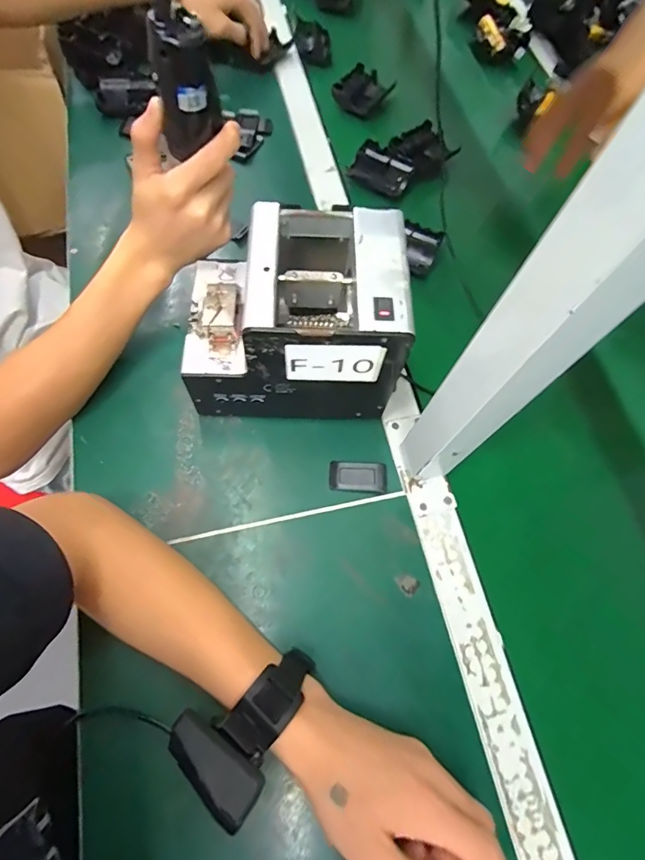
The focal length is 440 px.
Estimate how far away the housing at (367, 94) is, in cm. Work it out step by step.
Edges: (374, 69), (344, 111)
Real span ~ 7.4 cm
Span in the image = sqrt((374 - 344)**2 + (111 - 69)**2) = 52 px
Depth = focal length * real span / span in the image = 440 * 7.4 / 52 = 62.6 cm
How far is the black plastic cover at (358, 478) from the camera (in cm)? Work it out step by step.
Edges: (329, 477), (387, 479)
Real span ~ 5.6 cm
Span in the image = sqrt((387 - 329)**2 + (479 - 477)**2) = 58 px
Depth = focal length * real span / span in the image = 440 * 5.6 / 58 = 42.5 cm
